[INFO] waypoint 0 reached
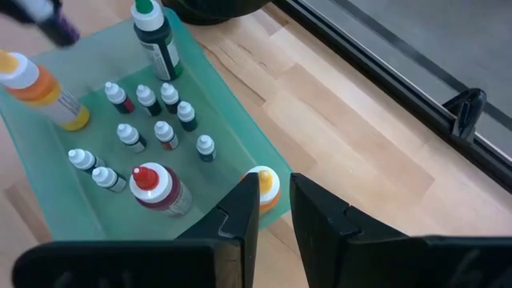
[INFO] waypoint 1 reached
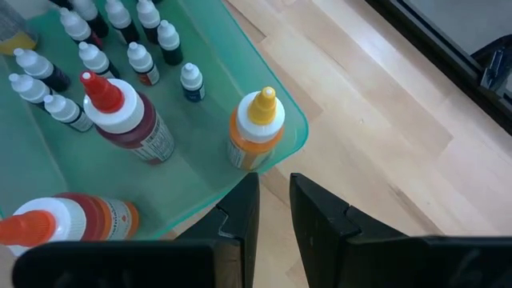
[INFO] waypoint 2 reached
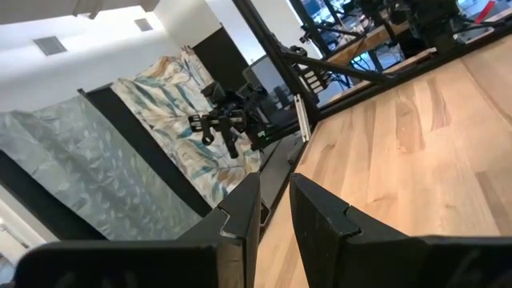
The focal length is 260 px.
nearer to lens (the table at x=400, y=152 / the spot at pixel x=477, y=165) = The spot at pixel x=477, y=165
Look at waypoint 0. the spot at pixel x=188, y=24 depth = 362 mm
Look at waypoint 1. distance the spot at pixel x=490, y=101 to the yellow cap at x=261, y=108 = 282 mm
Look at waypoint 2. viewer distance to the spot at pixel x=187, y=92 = 3109 mm
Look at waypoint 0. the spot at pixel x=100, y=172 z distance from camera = 236 mm
